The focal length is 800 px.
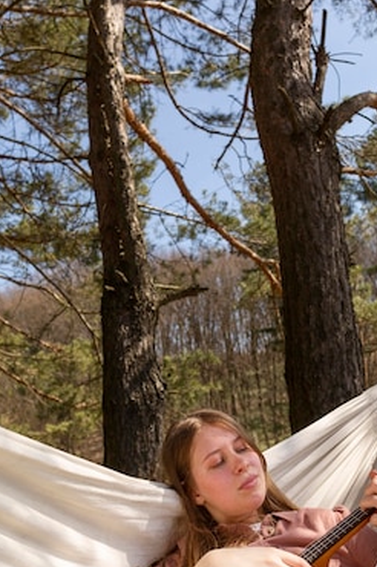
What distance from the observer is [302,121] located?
2.31m

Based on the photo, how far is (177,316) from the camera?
33.0ft

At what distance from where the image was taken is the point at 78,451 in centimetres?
886

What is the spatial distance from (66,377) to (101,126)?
7.36 ft

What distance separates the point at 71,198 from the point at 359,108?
224 centimetres

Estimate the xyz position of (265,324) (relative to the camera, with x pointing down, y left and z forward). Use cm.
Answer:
(53, -102, 1053)

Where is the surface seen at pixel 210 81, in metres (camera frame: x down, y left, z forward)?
(-1.10, -0.12, 4.40)

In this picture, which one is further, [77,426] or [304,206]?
[77,426]

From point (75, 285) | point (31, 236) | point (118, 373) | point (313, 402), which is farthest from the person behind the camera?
point (75, 285)

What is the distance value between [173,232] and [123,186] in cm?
155

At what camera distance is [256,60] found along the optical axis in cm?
241

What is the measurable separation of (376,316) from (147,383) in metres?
5.43

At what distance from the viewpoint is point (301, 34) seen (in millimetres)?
2405

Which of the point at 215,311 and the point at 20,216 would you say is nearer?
the point at 20,216

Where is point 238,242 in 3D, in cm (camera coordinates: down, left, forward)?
(-21, -26, 416)

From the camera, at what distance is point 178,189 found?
12.9ft

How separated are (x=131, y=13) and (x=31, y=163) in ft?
3.26

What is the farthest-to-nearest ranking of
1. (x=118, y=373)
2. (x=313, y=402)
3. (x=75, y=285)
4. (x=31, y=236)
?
(x=75, y=285) → (x=31, y=236) → (x=118, y=373) → (x=313, y=402)

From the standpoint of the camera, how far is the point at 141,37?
173 inches

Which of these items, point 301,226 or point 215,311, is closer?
point 301,226

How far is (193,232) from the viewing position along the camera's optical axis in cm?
466

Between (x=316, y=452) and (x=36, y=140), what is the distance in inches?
118

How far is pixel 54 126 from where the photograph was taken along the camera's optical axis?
4303mm
